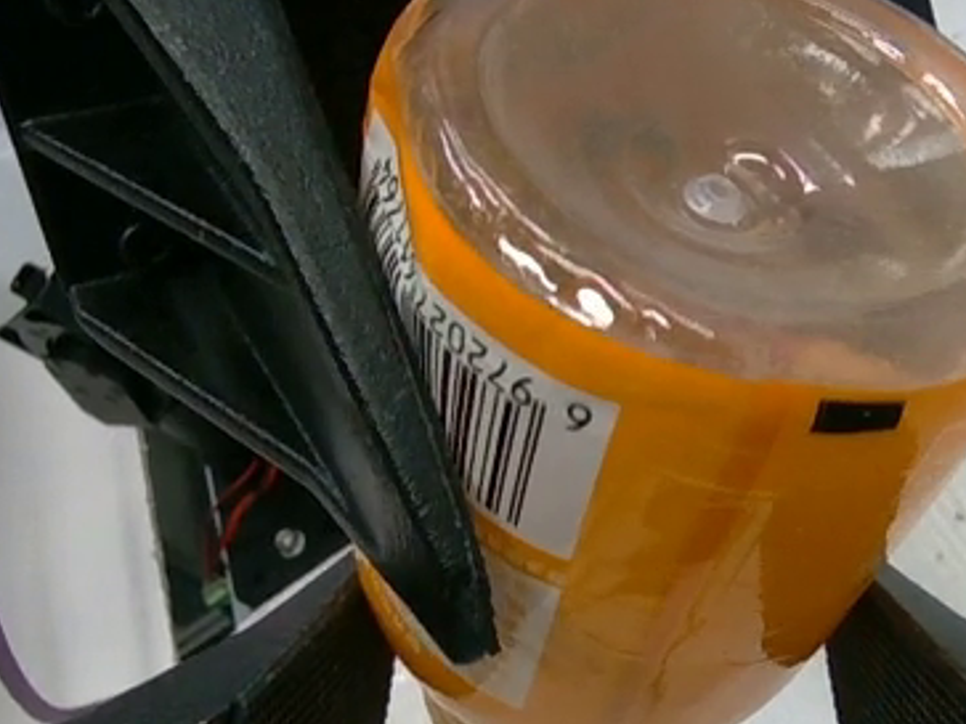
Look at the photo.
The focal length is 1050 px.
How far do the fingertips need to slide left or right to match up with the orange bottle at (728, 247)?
Right by 1.0 centimeters.

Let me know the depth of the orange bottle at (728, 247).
8.1 centimeters.

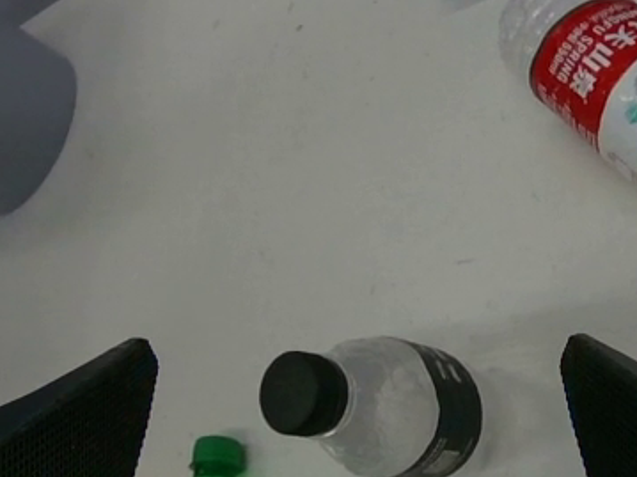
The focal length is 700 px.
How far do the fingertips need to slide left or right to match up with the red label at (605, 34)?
Right by 10.9 centimeters.

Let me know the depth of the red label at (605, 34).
31.2 centimeters.

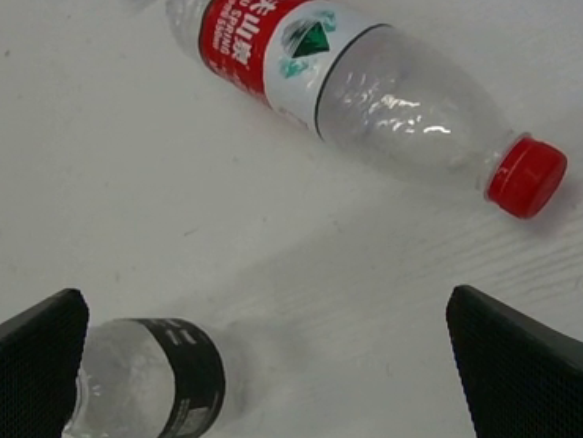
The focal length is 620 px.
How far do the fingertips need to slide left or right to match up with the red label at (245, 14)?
Left by 1.3 centimeters.

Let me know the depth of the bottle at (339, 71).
27.8 centimeters.

